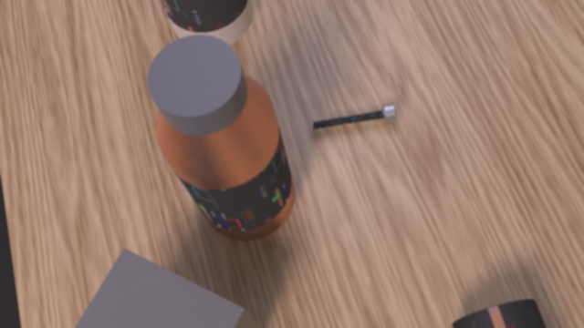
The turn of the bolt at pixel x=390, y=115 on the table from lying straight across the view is 7 deg.
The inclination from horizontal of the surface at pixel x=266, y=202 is 90 deg.
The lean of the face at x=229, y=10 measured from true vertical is 0 deg.
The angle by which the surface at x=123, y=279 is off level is 0 deg.
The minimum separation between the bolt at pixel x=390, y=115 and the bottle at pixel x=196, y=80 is 0.021 meters.
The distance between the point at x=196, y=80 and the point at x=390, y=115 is 0.122 meters.
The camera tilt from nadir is 25 deg.
